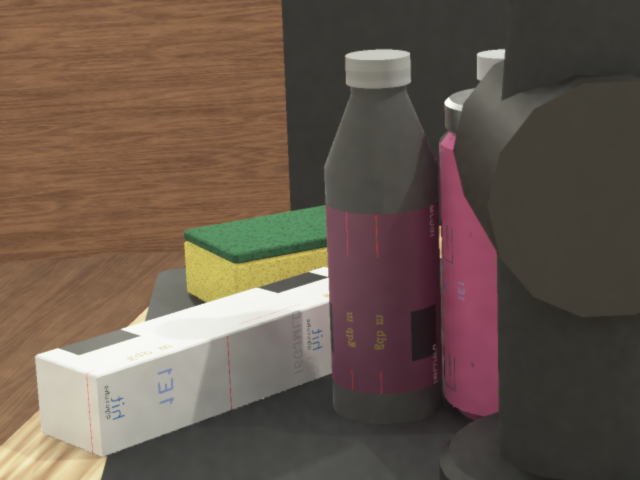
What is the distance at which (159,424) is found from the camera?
83.4 cm

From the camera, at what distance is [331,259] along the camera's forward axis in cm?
83.8

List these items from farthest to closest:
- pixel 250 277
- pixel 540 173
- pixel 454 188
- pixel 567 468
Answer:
pixel 250 277 → pixel 454 188 → pixel 567 468 → pixel 540 173

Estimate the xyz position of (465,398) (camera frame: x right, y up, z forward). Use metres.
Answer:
(0.068, -0.074, 0.835)

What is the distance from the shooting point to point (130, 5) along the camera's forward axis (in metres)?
4.222

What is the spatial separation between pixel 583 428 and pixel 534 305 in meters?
0.050

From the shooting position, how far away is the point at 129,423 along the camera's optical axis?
821mm

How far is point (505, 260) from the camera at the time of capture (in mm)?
638

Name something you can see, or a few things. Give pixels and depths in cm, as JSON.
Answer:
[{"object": "bottle", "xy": [383, 249], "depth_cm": 81.9}]

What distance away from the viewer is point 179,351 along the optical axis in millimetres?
836

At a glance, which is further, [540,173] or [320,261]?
[320,261]

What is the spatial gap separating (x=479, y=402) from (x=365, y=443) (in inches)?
2.25

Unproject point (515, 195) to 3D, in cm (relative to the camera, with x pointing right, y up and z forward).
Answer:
(6.9, 1.6, 63.2)

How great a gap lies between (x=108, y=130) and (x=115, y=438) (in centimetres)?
351.7

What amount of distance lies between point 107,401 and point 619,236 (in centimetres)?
27.7

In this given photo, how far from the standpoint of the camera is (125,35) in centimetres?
423.9

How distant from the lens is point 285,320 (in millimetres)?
882

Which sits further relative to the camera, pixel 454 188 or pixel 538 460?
pixel 454 188
